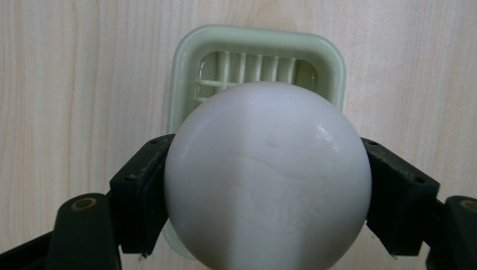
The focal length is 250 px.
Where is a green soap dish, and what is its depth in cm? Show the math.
Position in the image: (227, 56)
Edge pixels: (172, 81), (340, 58)
Span in pixels = sqrt((340 - 172)^2 + (81 - 58)^2) = 170 px
True span ≈ 8.3 cm
Depth = focal length * true span / span in pixels = 250 * 8.3 / 170 = 12.2 cm
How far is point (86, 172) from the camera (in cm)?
16.1
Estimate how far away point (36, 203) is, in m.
0.165
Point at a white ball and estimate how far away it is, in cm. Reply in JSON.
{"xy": [269, 171], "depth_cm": 6.7}
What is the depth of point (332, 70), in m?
0.118
